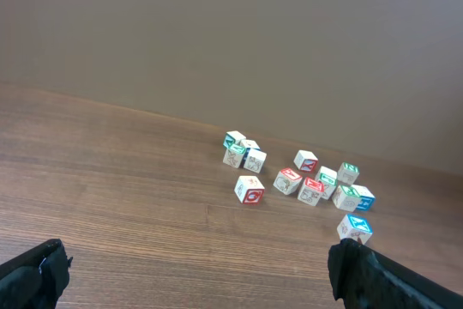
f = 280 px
Which side of the blue-marked cube at <353, 227> do I put my fingers on to slide it closer to the gripper, right or left, in the camera view?
[A] left
[B] right
B
If you walked around to the far side and faced the camera, would the blue-marked cube at <353, 227> be on your right or left relative to the red-marked cube at <249, 188>?
[A] left
[B] right
A
Suppose a hand presses on the camera-view right side of the red-marked cube at <249, 188> and shoves it sideways; will the red-marked cube at <249, 188> go toward the gripper or away from the gripper?
[A] away from the gripper
[B] toward the gripper
B
